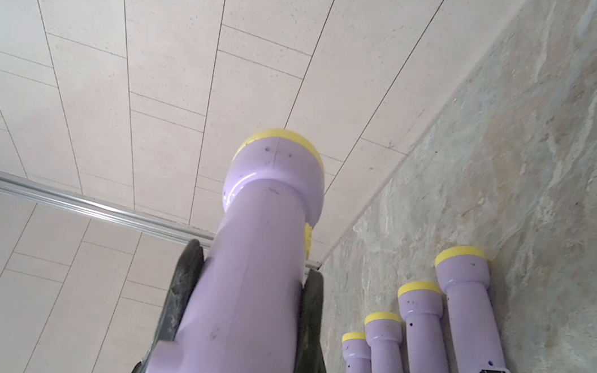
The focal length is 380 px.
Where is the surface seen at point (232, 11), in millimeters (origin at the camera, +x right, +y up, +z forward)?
(-88, 206, 501)

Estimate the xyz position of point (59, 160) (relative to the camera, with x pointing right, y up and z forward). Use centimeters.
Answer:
(-48.0, 4.7, 73.2)

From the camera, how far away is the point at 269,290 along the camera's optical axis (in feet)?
0.398

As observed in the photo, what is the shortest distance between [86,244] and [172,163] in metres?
0.287

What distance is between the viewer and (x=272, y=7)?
49.4 centimetres

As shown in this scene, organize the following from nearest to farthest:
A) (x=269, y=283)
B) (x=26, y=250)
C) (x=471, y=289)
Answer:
(x=269, y=283), (x=471, y=289), (x=26, y=250)

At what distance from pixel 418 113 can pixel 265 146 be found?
46.3 centimetres

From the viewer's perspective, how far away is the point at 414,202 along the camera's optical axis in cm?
57.4

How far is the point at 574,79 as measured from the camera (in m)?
0.360

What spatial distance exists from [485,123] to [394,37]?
151 millimetres

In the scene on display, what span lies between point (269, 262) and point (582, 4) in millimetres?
407

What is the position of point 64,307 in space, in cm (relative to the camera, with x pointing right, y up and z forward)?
(-47.4, -22.8, 71.7)

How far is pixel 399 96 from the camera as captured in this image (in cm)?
56.8

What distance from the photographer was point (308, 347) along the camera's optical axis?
12.7 centimetres

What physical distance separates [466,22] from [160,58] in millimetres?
408

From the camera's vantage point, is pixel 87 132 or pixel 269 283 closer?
pixel 269 283

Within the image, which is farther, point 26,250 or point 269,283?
point 26,250

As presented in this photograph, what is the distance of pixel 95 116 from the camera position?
0.645 meters

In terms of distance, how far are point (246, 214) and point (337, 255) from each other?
0.718 m

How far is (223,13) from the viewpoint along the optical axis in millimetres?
504

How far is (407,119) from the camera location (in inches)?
23.36

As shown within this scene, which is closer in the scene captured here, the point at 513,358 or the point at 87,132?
the point at 513,358

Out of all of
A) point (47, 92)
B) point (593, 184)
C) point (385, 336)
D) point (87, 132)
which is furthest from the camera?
point (87, 132)
